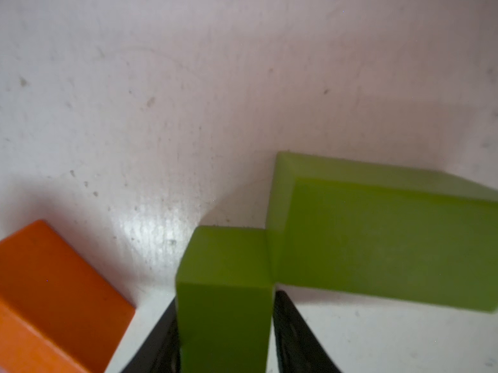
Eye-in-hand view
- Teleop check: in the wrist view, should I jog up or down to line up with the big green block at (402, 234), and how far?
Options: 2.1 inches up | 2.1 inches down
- 2.1 inches up
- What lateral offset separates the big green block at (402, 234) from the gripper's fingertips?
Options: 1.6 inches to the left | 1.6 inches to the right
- 1.6 inches to the right
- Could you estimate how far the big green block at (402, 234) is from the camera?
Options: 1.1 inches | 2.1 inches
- 2.1 inches
